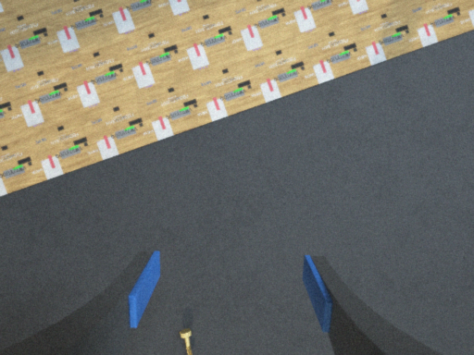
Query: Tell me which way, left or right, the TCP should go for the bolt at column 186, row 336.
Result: left
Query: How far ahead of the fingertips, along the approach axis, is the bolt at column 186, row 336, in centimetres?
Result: 17.6 centimetres
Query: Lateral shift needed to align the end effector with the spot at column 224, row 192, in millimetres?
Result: 11 millimetres left
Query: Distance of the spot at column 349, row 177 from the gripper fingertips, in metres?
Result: 0.266 metres
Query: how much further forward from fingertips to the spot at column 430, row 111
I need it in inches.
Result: 9.9 inches
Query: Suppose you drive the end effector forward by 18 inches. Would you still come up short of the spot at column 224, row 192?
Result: no
